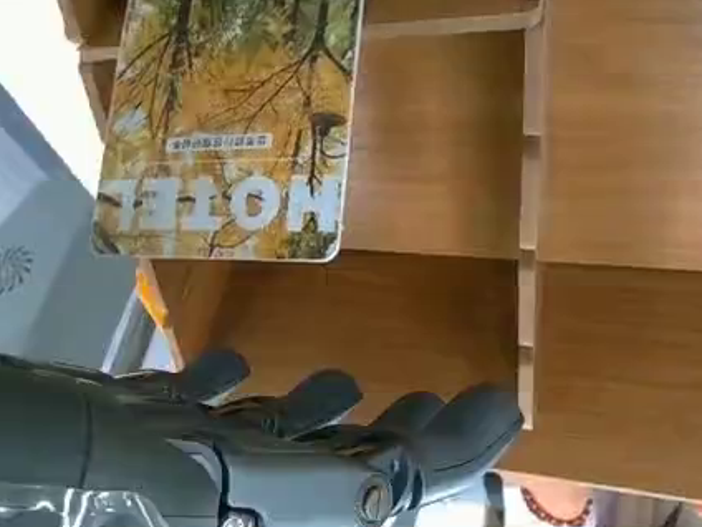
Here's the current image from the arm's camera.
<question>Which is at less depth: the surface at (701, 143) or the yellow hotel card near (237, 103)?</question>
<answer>The yellow hotel card near (237, 103), it seems.</answer>
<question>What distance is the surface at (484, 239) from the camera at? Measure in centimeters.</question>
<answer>Its depth is about 21.1 cm.</answer>
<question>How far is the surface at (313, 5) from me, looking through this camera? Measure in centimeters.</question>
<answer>Estimated at 13.6 cm.</answer>
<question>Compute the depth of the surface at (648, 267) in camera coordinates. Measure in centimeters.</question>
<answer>Estimated at 20.4 cm.</answer>
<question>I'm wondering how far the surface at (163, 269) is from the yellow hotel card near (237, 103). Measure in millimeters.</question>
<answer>Around 72 mm, point to point.</answer>
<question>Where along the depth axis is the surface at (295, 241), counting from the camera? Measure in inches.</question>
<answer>Roughly 5.0 in from the viewpoint.</answer>
